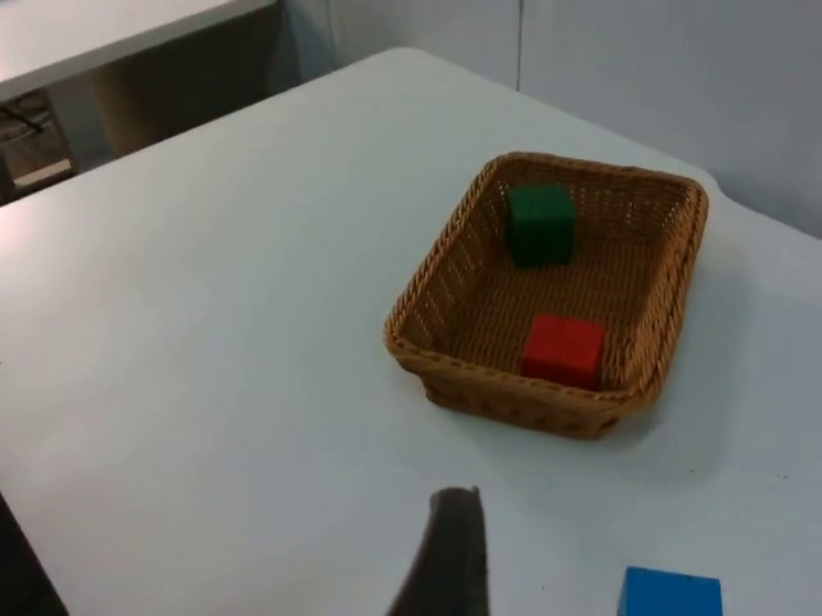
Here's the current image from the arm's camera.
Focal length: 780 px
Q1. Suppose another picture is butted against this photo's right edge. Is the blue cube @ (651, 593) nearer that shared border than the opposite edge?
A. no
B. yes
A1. B

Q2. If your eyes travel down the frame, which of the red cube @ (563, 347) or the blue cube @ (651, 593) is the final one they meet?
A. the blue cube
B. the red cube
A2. A

